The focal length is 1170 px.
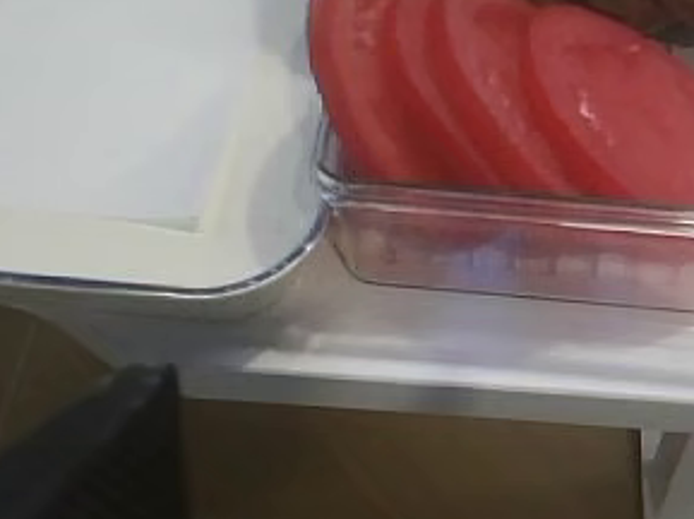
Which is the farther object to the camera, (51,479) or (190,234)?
(190,234)

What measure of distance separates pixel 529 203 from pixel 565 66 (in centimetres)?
4.9

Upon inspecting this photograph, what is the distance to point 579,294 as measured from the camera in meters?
0.300

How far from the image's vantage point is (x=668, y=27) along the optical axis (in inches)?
13.10

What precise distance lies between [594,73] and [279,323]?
10.4 cm

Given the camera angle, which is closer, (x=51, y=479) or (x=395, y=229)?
(x=51, y=479)

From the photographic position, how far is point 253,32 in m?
0.364

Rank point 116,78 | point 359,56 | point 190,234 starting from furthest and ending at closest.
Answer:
1. point 116,78
2. point 190,234
3. point 359,56

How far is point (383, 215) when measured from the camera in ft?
0.904

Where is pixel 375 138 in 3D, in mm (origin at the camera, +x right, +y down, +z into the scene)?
(7, -28, 273)

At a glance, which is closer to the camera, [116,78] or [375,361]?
[375,361]

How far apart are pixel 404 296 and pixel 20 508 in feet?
0.731

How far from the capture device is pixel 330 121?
27.7 centimetres

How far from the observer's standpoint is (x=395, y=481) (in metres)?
1.191

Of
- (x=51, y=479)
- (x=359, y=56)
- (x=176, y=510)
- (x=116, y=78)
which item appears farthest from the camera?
(x=116, y=78)

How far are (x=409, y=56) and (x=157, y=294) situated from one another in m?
0.082

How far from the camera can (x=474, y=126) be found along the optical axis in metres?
0.268

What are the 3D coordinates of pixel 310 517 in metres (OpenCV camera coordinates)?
(-0.034, 0.253, 1.178)

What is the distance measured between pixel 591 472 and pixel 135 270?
3.089 feet

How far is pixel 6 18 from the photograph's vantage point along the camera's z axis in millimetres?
371

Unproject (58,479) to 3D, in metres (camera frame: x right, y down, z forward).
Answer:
(-0.022, 0.017, 0.095)

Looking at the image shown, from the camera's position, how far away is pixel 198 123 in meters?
0.344
